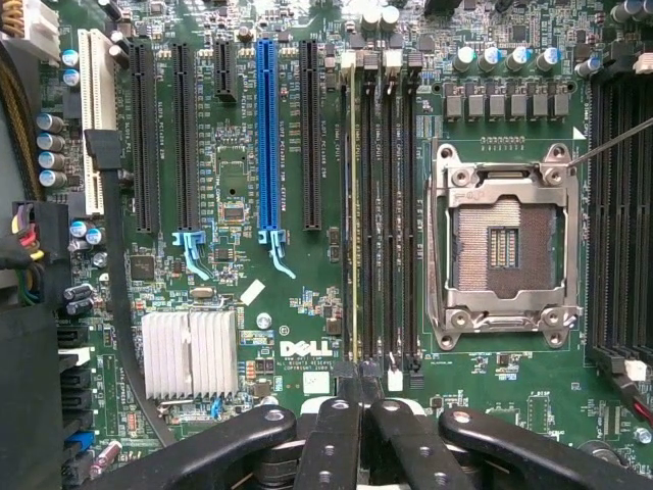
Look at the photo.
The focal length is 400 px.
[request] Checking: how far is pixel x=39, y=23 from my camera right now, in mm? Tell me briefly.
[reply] Pixel x=39, y=23 has a depth from the camera of 181 mm.
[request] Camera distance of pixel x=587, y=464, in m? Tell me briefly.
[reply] Pixel x=587, y=464 sits 0.082 m from the camera.
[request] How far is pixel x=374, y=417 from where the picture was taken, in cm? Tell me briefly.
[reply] Pixel x=374, y=417 appears at a camera distance of 10.5 cm.
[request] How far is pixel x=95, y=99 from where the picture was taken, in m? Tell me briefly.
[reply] The distance from the camera to pixel x=95, y=99 is 0.185 m.
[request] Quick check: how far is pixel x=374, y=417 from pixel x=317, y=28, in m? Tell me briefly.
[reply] The Euclidean distance from pixel x=374, y=417 to pixel x=317, y=28 measures 0.180 m.
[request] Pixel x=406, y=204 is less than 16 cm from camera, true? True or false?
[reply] False.
